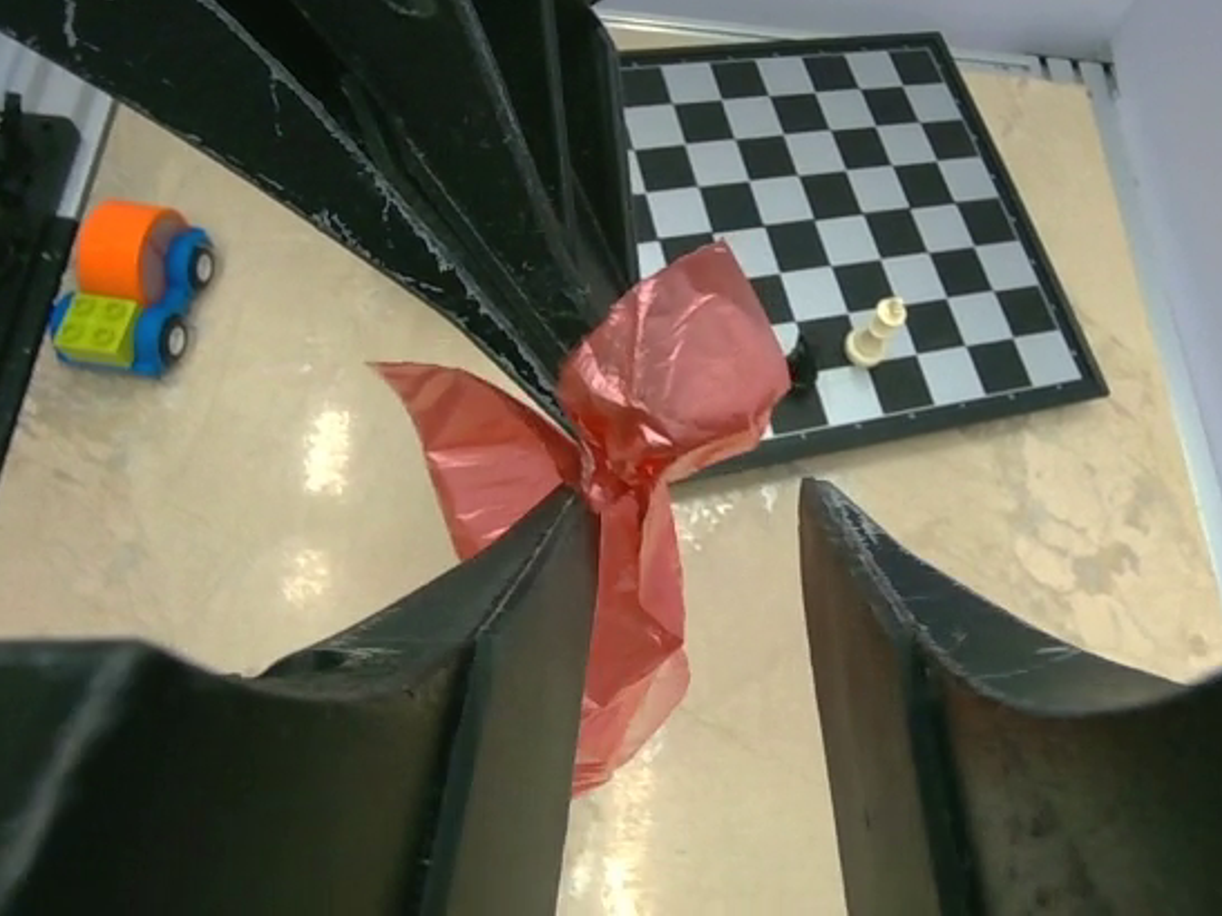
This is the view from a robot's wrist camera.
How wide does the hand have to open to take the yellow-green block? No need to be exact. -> Something like 4 cm.
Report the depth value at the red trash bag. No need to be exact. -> The red trash bag sits about 13 cm away.
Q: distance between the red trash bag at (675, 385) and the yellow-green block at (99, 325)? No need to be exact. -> About 46 cm, straight-line.
